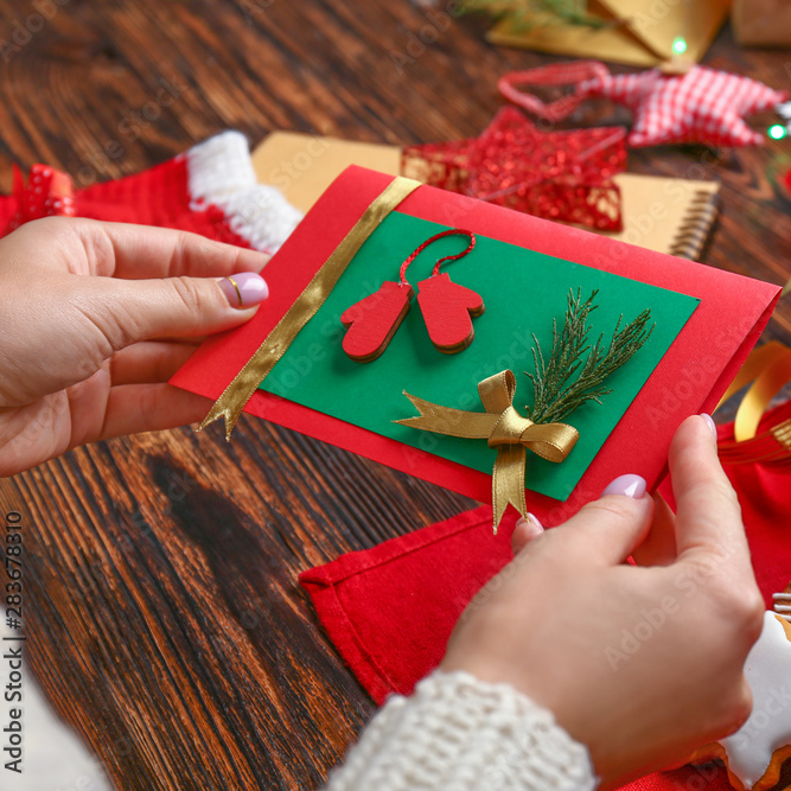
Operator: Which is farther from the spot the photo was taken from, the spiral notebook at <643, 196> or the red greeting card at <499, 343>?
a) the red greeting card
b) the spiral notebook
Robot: b
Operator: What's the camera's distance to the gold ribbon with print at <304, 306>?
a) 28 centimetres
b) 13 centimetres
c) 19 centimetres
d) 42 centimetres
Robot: d
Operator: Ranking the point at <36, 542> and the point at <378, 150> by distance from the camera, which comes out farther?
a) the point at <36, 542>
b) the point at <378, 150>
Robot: b
